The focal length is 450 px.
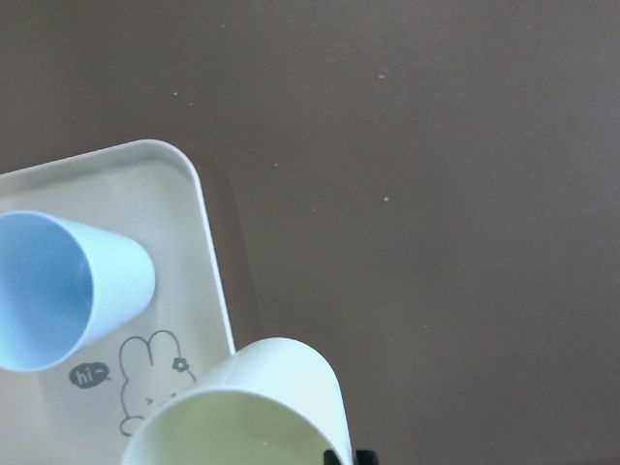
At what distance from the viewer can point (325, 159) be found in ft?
0.927

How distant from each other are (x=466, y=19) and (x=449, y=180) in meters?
0.100

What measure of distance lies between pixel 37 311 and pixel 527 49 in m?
0.326

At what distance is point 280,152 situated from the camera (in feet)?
0.938

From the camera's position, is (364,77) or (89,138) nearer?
(364,77)

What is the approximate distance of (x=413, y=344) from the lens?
0.273 meters

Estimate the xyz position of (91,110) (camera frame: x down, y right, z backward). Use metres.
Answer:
(-0.081, -0.148, -0.302)

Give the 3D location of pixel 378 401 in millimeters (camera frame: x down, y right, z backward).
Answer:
(104, 41, -274)

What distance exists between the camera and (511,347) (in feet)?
0.874

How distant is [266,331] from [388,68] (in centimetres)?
18.2

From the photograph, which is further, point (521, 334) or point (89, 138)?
point (89, 138)

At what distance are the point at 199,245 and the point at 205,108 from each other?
0.090 m

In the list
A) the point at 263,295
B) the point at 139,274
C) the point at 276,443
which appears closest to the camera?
the point at 276,443

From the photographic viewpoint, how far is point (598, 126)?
0.264 meters

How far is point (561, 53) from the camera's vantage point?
0.268 meters

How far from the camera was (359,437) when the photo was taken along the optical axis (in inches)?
10.82

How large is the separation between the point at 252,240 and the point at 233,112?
0.084 meters

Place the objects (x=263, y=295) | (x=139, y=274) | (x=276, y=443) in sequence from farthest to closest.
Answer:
(x=263, y=295)
(x=139, y=274)
(x=276, y=443)

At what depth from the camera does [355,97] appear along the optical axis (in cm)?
28.1

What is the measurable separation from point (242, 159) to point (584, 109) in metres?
0.210

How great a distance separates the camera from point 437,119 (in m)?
0.275

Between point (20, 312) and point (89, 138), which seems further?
point (89, 138)

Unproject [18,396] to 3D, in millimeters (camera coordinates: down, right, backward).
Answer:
(112, -197, -300)
